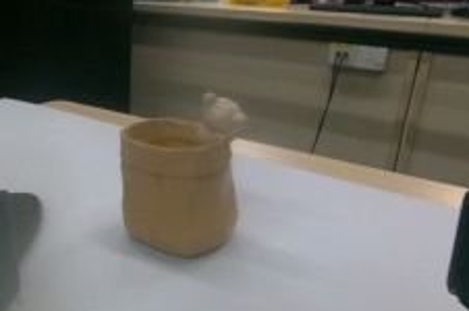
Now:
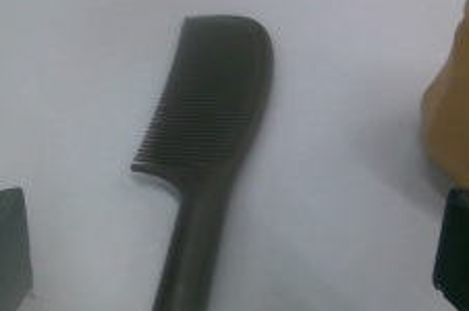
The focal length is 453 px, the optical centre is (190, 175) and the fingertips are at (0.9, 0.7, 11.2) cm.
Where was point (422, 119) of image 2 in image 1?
[123, 218]
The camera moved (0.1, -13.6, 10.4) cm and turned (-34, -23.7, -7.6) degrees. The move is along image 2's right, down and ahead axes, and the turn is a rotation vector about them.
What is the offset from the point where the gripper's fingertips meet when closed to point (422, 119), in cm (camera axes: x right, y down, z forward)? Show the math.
In image 1: (123, 218)
Lens distortion: small
Without the rotation = (123, 218) rotated by (34, 23.7, 7.6) degrees = (339, -75)
Shift in y = -75 - 119 = -194 px
Pixels from centre = -75 - 175 = -250 px
Depth = (focal length · move down - pixels from centre · move ahead) / shift = (453 · (-13.6) - (-250) · 10.4) / (-194) = (-6160.8 - (-2600)) / (-194) = -3560.8 / (-194) = 18.4 cm
Right of the camera = (x - centre x) · depth / focal length = (422 - 190) · 18.4 / 453 = 9.4 cm
Down from the camera = (y - centre y) · depth / focal length = (119 - 175) · 18.4 / 453 = -2.3 cm
Offset = (right, down, depth) - fingertips = (9.4, -2.3, 18.4) - (0.9, 0.7, 11.2) = (8.5, -3.0, 7.2) cm
Between the fingers? no
